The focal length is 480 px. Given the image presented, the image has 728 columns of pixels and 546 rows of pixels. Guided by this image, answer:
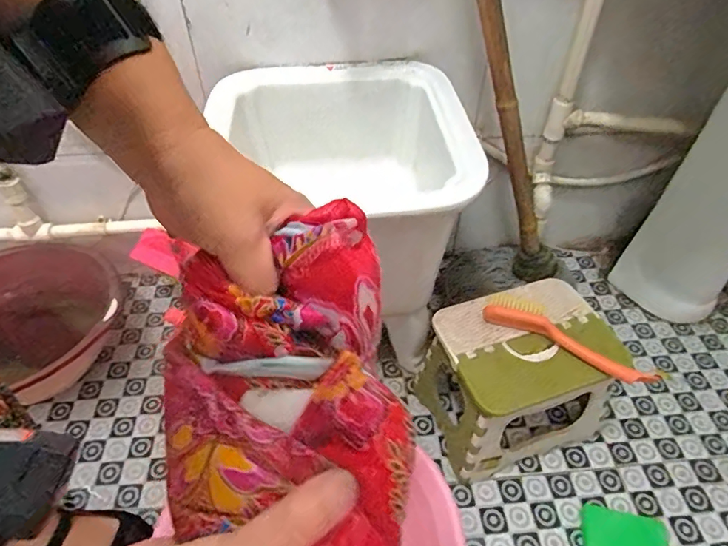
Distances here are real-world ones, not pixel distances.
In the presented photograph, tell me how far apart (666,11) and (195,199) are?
0.909 metres

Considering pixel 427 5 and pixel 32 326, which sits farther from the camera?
pixel 32 326

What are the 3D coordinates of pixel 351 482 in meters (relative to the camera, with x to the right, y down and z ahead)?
(-0.005, 0.084, 0.190)

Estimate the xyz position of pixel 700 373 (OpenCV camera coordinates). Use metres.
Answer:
(0.603, 0.180, 0.851)

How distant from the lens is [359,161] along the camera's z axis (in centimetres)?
76.5

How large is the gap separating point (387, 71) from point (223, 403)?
0.637 meters

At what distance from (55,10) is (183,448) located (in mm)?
206

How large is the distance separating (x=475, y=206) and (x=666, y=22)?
438mm

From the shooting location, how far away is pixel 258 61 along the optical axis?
72.8 centimetres

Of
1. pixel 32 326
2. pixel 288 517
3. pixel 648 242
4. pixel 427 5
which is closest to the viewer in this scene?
pixel 288 517

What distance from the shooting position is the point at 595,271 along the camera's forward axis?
1042 millimetres

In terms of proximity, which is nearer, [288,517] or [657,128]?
[288,517]

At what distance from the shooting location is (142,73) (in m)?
0.223

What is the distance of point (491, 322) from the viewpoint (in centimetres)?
67.5

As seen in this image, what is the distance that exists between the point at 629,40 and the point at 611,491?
0.791 m

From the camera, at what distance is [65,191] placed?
84.8 cm

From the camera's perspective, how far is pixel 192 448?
212 mm

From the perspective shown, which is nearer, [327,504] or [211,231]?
[327,504]

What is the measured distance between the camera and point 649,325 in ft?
3.045

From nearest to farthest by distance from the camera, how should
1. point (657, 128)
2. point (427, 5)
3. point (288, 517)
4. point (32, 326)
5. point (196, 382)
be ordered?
point (288, 517), point (196, 382), point (427, 5), point (657, 128), point (32, 326)

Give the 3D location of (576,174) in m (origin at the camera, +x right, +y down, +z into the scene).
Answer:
(0.418, -0.193, 0.935)

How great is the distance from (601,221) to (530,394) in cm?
57.8

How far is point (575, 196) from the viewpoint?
0.966 metres
